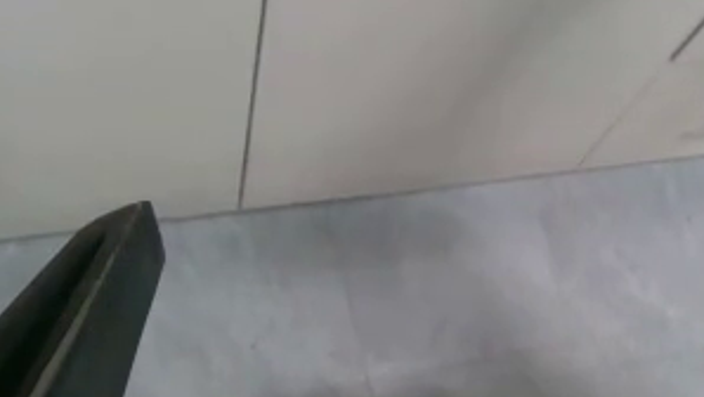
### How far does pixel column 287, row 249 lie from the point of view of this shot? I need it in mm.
908 millimeters.

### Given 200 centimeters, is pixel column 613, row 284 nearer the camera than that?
Yes.

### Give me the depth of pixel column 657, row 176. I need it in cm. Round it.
107 centimeters.

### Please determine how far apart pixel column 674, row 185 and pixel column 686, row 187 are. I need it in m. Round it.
0.02 meters.

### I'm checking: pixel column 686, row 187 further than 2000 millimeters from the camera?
No.

